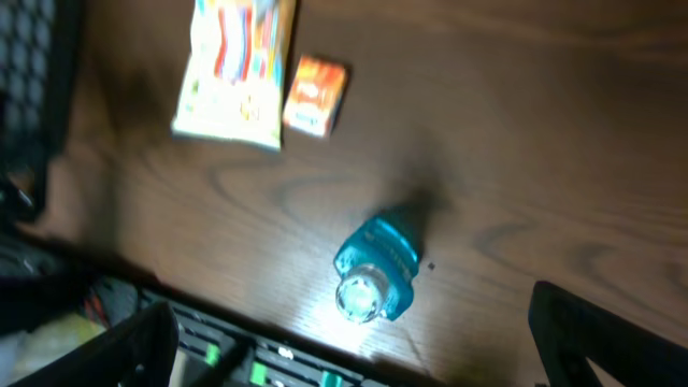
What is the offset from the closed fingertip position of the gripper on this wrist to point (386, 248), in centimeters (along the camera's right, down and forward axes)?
(4.0, 1.4, 20.7)

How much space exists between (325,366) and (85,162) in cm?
42.9

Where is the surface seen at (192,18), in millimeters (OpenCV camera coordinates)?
(-187, -219, 437)

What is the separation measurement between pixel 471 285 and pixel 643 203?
17.9 cm

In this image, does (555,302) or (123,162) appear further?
(123,162)

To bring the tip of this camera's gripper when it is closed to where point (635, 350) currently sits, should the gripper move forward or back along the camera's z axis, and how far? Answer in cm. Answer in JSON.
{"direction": "back", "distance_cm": 3.2}

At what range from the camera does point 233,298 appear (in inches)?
17.35

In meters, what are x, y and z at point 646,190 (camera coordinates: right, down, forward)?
(0.292, -0.001, 0.330)

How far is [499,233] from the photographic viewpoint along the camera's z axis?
36.4 cm

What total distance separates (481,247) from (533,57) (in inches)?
7.90

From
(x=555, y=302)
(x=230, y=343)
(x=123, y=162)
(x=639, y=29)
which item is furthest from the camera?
(x=123, y=162)

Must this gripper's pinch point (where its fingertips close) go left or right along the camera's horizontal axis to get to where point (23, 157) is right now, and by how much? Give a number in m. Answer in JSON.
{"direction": "left", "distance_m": 0.269}

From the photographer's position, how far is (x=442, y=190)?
375mm

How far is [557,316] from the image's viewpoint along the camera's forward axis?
8.0 centimetres

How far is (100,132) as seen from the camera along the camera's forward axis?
0.480 metres

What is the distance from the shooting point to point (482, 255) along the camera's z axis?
0.369 meters

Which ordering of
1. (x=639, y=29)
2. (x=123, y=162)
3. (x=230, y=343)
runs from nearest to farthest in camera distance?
(x=639, y=29) < (x=230, y=343) < (x=123, y=162)

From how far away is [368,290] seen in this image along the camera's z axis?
0.226m

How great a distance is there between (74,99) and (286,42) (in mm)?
331

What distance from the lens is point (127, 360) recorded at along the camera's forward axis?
7.3 centimetres

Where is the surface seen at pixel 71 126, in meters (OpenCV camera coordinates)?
(-0.384, -0.094, 0.492)

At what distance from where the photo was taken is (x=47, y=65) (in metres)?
0.445

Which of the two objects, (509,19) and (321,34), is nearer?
(509,19)

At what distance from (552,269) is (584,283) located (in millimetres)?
32

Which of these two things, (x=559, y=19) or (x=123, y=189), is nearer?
(x=559, y=19)

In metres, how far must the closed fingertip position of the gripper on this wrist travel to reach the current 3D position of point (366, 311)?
0.137

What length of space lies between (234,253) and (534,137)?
36.6 cm
